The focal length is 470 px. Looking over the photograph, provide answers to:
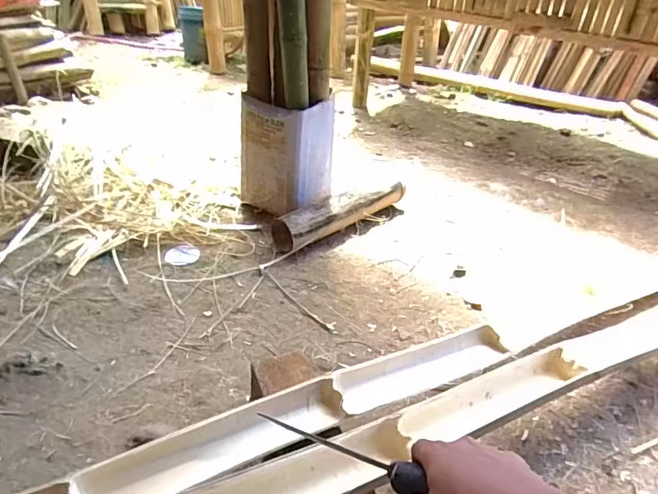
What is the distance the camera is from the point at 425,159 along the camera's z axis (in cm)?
191.4

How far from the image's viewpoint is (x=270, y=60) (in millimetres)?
1315

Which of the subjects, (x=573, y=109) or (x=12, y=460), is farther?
(x=573, y=109)

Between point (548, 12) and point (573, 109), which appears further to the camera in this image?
point (573, 109)

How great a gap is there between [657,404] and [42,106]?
2.514 m

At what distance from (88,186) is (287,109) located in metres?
0.659

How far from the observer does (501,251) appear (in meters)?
1.393

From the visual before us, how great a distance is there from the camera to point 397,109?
2.421 metres

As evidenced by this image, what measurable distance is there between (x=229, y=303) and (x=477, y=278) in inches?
26.01

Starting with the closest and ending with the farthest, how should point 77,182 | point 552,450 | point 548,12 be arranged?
1. point 552,450
2. point 77,182
3. point 548,12

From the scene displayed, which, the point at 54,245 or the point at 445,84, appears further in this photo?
the point at 445,84

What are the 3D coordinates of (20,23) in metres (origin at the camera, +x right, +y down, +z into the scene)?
(-1.367, -0.986, 2.073)

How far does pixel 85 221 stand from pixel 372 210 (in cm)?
84.0

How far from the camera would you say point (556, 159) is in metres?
2.096

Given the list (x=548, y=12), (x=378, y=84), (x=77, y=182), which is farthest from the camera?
(x=378, y=84)

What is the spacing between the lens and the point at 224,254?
1.298 m

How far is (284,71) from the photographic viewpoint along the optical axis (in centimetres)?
124.4

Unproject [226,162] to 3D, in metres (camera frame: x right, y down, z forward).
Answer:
(-0.361, -0.298, 1.663)

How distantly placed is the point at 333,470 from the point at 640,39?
173.5cm

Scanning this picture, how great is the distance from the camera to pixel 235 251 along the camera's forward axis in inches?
51.66

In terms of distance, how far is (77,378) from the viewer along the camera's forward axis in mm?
911

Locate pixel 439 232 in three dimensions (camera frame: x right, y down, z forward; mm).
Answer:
(343, -44, 1474)

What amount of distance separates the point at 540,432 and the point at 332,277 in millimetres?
584
